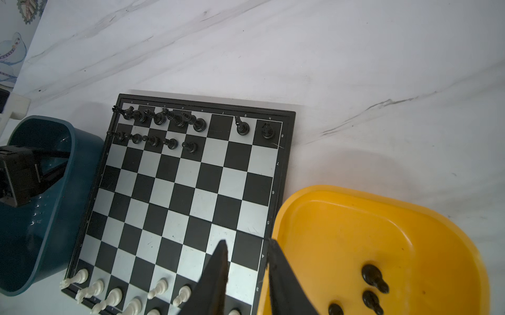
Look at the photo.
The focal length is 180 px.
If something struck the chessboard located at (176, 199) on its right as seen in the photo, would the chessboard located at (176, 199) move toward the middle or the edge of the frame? the edge
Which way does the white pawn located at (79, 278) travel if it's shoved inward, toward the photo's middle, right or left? right
